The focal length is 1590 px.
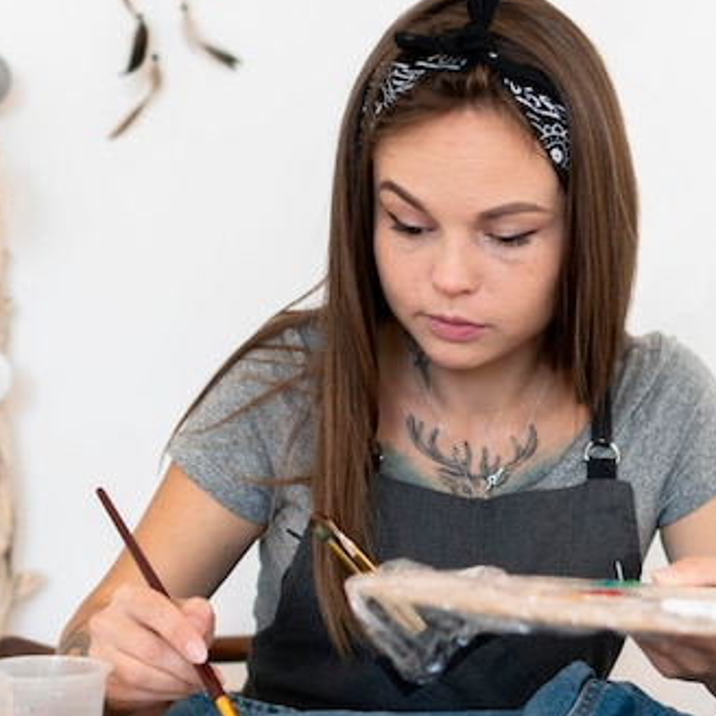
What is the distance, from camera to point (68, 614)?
2146mm

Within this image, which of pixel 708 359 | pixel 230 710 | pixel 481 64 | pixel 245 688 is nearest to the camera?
pixel 230 710

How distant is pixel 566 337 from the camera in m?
1.57

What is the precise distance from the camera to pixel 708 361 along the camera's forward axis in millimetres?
2104

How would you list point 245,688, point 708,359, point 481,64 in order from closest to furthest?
point 481,64 < point 245,688 < point 708,359

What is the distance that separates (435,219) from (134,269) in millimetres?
855

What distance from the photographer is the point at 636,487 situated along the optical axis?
159 cm

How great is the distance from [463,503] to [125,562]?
0.32 metres

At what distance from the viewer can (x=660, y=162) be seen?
2.10 meters

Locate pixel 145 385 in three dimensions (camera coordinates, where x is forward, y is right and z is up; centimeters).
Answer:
(215, -28, -4)

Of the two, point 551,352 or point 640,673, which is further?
point 640,673

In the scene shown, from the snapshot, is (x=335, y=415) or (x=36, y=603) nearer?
(x=335, y=415)

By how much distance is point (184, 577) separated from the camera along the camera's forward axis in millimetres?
1591

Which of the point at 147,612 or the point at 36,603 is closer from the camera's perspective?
the point at 147,612

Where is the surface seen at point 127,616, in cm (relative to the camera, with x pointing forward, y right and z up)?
(113, -16, -18)

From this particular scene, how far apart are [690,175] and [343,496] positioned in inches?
32.5

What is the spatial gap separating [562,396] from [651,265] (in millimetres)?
518

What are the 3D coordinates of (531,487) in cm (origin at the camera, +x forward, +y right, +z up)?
(158, 17, -13)

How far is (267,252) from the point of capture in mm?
2142

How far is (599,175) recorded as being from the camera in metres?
1.44

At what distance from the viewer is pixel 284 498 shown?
63.3 inches

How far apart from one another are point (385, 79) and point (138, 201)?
76 centimetres

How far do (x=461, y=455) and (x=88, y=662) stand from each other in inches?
23.6
